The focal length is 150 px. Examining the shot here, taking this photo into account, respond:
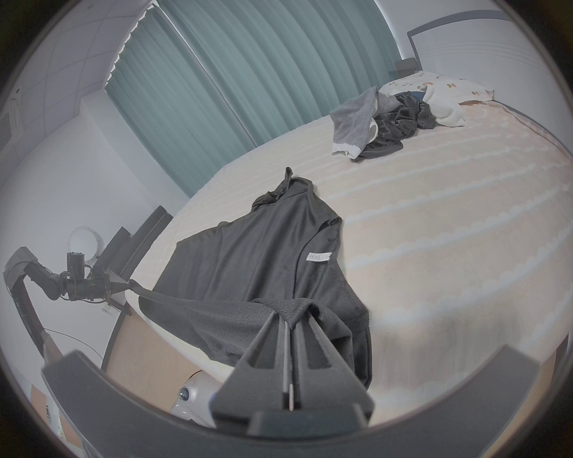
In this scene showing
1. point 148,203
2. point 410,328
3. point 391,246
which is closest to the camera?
point 410,328

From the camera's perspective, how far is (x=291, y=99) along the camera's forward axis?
1198mm

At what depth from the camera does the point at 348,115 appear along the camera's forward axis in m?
0.366

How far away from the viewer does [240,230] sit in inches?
14.33

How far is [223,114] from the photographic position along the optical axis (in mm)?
1371

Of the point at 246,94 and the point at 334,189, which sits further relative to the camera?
the point at 246,94

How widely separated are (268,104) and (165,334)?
1777 mm

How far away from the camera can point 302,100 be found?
3.908ft

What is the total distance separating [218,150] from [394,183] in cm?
201.4

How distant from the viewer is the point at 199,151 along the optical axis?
1740 millimetres

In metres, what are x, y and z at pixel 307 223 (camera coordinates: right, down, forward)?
(0.039, -0.010, 0.271)

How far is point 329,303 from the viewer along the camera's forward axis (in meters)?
0.162

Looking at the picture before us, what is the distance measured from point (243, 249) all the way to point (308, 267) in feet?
0.518

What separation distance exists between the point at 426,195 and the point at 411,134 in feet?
0.862

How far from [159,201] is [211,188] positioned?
1.779 m

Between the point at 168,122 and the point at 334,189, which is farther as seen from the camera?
the point at 168,122

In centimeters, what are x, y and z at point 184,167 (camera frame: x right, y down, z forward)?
(-152.4, -91.9, 197.1)

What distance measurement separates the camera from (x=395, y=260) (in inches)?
6.23

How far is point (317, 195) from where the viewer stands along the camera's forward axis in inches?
12.84

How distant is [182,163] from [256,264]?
2.440 m

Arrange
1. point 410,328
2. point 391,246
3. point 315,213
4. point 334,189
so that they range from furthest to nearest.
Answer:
point 334,189 > point 315,213 > point 391,246 > point 410,328

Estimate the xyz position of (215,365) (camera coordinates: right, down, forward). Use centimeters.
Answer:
(-10.7, 20.5, 17.4)

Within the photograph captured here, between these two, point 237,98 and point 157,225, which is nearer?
point 237,98
